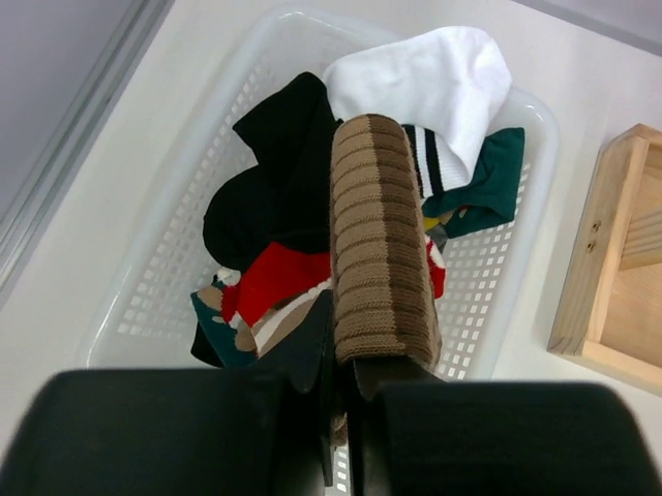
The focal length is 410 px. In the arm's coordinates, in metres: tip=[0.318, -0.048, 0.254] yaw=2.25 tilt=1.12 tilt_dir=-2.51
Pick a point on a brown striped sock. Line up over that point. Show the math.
Brown striped sock: pixel (383, 293)
Going straight down, the gripper lands at: (338, 300)
Offset right in the image ≈ 0.005 m
Offset up in the image ≈ -0.005 m
Image right, in the arm's axes = (cos(yaw), sin(yaw)) = (cos(2.25), sin(2.25)) = (-0.628, 0.778)
Image up, in the arm's axes = (-sin(yaw), cos(yaw)) = (-0.778, -0.628)
Move = offset right × image right + offset up × image up = 0.005 × (-0.628, 0.778) + (-0.005) × (-0.778, -0.628) = (0.001, 0.007) m
Target = tip + move = (0.318, -0.048) + (0.001, 0.007) = (0.319, -0.041) m
Length of the move = √(0.001² + 0.007²) = 0.007 m
Lined up before the move (within 0.02 m)? 0.007 < 0.02, so yes
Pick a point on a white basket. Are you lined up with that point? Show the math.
White basket: pixel (143, 328)
Going straight down, the gripper lands at: (338, 300)
Offset right in the image ≈ -0.133 m
Offset up in the image ≈ -0.003 m
Image right, in the arm's axes = (cos(yaw), sin(yaw)) = (cos(2.25), sin(2.25)) = (-0.628, 0.778)
Image up, in the arm's axes = (-sin(yaw), cos(yaw)) = (-0.778, -0.628)
Move = offset right × image right + offset up × image up = -0.133 × (-0.628, 0.778) + (-0.003) × (-0.778, -0.628) = (0.086, -0.102) m
Target = tip + move = (0.318, -0.048) + (0.086, -0.102) = (0.404, -0.150) m
Length of the move = √(0.086² + (-0.102)²) = 0.133 m
Lined up (within 0.02 m)? 0.133 ≥ 0.02, so no
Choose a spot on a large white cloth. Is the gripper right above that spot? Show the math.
Large white cloth: pixel (442, 80)
Going straight down, the gripper lands at: (338, 300)
Offset right in the image ≈ 0.093 m
Offset up in the image ≈ 0.191 m
Image right, in the arm's axes = (cos(yaw), sin(yaw)) = (cos(2.25), sin(2.25)) = (-0.628, 0.778)
Image up, in the arm's axes = (-sin(yaw), cos(yaw)) = (-0.778, -0.628)
Move = offset right × image right + offset up × image up = 0.093 × (-0.628, 0.778) + 0.191 × (-0.778, -0.628) = (-0.207, -0.048) m
Target = tip + move = (0.318, -0.048) + (-0.207, -0.048) = (0.111, -0.096) m
Length of the move = √((-0.207)² + (-0.048)²) = 0.212 m
Lined up (within 0.02 m)? 0.212 ≥ 0.02, so no
